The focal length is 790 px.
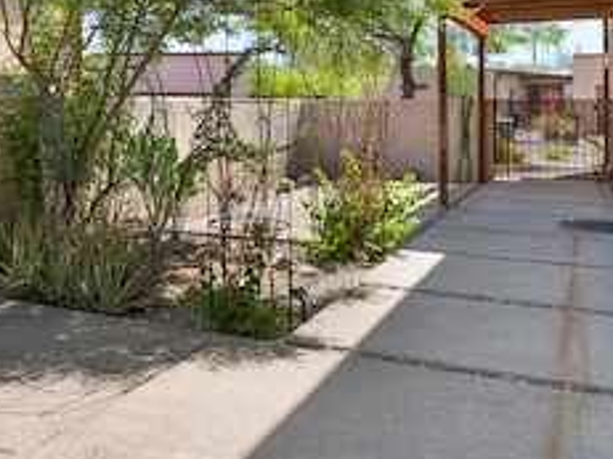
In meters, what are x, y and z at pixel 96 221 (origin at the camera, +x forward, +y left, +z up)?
(7.00, 1.88, 0.06)

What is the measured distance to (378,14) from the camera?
674cm

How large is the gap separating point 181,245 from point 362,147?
88.2 inches

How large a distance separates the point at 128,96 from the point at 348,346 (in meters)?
3.32

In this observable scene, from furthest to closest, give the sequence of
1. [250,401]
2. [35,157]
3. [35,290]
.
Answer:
[35,157], [35,290], [250,401]

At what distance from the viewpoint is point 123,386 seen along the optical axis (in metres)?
4.69

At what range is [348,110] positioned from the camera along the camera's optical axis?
1220cm

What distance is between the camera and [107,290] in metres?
6.35

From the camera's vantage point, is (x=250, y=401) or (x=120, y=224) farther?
(x=120, y=224)

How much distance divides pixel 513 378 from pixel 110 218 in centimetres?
414

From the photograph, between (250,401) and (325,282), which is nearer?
(250,401)

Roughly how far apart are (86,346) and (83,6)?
2989 millimetres

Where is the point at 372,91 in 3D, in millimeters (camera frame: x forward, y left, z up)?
(9782, -732, 1660)

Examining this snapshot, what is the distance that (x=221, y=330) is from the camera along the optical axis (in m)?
5.93

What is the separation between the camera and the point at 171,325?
607cm

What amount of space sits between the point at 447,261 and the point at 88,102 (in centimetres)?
388

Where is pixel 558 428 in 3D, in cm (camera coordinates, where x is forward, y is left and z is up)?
(452, -116, -93)

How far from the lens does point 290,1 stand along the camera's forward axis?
6.58m

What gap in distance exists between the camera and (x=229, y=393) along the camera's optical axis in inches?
184

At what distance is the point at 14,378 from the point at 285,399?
1585 millimetres

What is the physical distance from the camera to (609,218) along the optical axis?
466 inches

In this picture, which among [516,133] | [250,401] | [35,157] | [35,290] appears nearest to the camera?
[250,401]
